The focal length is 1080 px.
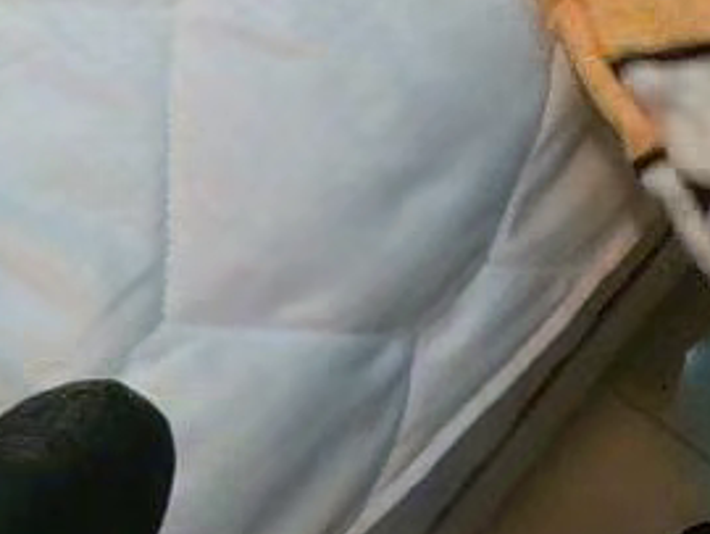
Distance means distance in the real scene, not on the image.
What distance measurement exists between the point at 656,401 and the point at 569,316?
504 millimetres

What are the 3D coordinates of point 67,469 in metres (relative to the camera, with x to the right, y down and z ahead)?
(-0.022, 0.016, 0.083)

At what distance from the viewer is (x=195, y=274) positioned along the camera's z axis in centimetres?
27.6

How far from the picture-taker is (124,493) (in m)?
0.090

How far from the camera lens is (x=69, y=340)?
0.265 metres

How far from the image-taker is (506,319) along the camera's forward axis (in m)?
0.343

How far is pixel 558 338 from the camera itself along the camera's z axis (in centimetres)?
36.6

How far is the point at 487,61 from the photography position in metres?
0.296

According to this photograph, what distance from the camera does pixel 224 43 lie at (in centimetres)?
28.5

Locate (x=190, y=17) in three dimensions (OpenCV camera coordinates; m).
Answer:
(-0.042, -0.064, 0.286)

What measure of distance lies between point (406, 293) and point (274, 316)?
0.043 metres

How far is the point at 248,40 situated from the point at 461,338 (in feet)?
0.367

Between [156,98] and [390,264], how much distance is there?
0.076 m

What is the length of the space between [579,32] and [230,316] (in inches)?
4.91

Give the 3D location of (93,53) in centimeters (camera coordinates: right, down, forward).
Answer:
(-6.6, -5.3, 28.2)

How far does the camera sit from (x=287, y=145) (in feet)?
0.933

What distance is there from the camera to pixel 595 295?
14.88 inches
